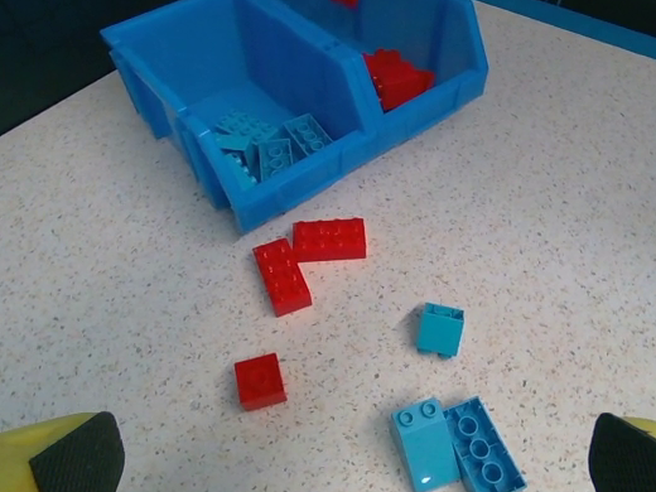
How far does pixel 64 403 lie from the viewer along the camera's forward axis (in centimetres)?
37.5

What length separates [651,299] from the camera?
393 mm

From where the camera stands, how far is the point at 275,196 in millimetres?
431

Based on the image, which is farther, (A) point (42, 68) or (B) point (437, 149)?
(A) point (42, 68)

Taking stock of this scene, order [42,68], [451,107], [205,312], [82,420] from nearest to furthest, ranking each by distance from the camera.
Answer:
[82,420], [205,312], [451,107], [42,68]

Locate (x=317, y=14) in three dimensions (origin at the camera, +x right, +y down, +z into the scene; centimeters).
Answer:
(-1.2, -27.6, 59.3)

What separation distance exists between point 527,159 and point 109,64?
527 mm

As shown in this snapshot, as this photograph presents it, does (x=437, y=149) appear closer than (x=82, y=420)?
No

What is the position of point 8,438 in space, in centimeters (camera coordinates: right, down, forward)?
(-5.1, 3.1, 7.9)

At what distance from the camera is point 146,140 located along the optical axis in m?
0.556

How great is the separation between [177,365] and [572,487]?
0.298 metres

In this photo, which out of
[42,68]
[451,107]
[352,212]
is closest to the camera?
[352,212]

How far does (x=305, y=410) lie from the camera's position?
35.8 cm

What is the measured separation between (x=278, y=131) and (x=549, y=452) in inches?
15.10

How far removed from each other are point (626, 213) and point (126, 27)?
1.676ft

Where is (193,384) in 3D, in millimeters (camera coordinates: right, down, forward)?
(-103, 106, 377)

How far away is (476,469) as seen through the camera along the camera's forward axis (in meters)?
0.314

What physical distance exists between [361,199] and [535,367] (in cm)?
22.0

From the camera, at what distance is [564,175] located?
1.587ft

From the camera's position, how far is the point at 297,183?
442 millimetres

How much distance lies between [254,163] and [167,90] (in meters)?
0.106

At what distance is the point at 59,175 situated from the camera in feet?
1.739
